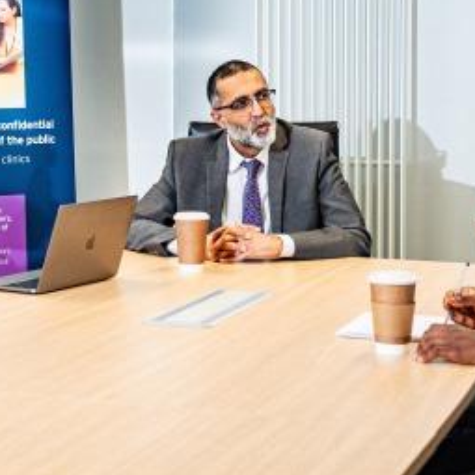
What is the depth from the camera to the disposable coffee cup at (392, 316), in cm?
240.8
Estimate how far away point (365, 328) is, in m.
2.65
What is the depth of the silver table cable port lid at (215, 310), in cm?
288.5
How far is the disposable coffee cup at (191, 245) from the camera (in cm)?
344.3
